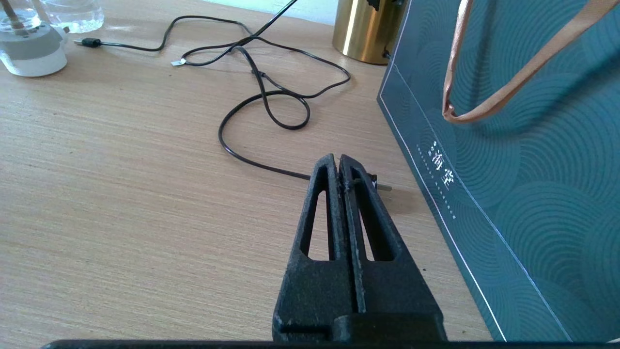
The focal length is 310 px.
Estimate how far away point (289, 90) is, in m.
0.396
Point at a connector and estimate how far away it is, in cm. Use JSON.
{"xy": [91, 42], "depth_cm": 42.3}
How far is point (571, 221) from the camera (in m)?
0.167
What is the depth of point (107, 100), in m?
0.355
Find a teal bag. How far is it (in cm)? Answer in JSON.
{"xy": [515, 171], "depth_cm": 20.2}
